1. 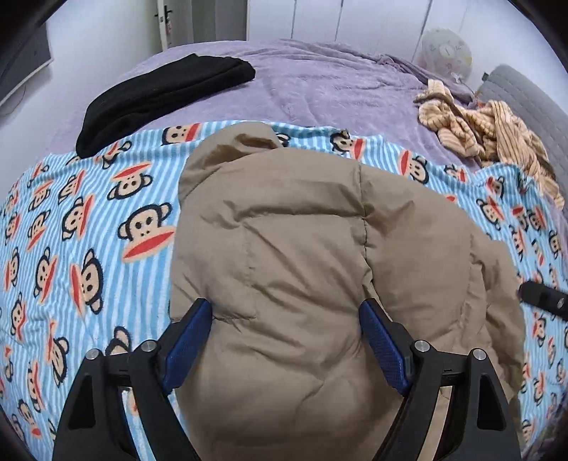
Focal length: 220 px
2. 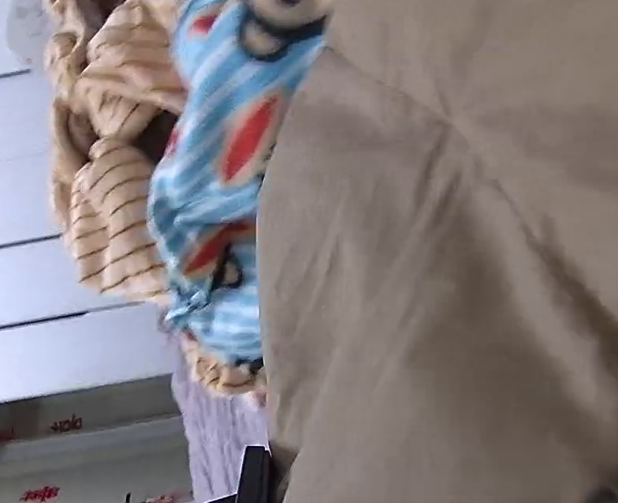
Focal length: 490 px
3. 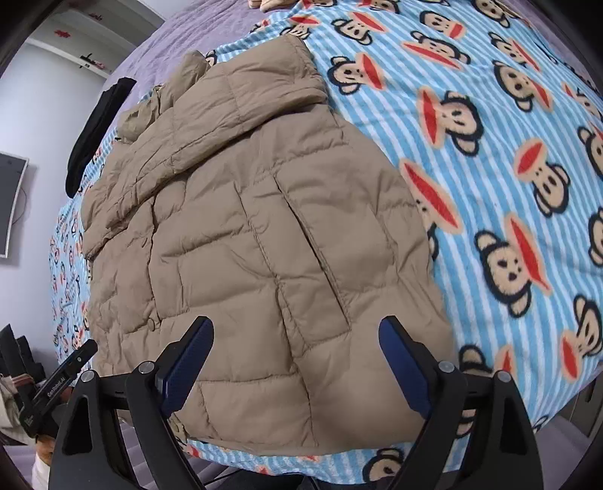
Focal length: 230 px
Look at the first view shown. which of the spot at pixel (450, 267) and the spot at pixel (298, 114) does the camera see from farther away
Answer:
spot at pixel (298, 114)
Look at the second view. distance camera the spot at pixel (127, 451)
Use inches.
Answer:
114.5
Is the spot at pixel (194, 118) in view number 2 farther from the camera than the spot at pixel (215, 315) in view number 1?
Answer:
Yes.
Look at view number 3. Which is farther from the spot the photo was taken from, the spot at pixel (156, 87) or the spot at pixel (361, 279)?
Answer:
spot at pixel (156, 87)
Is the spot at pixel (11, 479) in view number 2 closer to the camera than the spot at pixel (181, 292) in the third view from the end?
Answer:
No.
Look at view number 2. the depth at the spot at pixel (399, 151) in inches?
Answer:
4.2
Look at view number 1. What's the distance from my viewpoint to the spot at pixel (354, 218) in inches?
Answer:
5.0
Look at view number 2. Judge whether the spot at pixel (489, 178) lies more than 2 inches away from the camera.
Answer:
Yes.
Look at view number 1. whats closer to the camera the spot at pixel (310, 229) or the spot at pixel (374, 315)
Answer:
spot at pixel (374, 315)
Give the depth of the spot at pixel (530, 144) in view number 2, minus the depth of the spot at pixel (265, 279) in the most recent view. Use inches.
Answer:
-3.5
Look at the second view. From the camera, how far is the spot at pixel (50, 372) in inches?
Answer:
80.2
